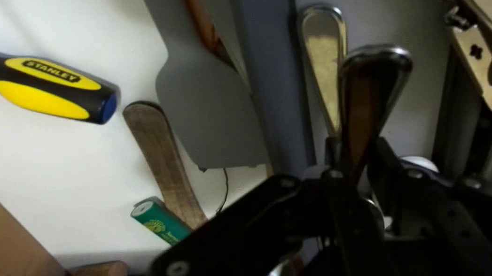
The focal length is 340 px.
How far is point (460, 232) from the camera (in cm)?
8.9
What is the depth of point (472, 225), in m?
0.093
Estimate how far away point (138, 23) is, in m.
0.190
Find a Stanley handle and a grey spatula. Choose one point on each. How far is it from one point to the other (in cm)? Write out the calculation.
Stanley handle: at (54, 87), depth ~ 19.0 cm
Grey spatula: at (209, 113), depth ~ 20.9 cm
Difference in the image plane ~ 8.2 cm
Depth difference = 20.9 - 19.0 = 1.9 cm
Straight-line distance = sqrt(difference in the image plane**2 + depth difference**2) = sqrt(8.2**2 + 1.9**2) = 8.4 cm
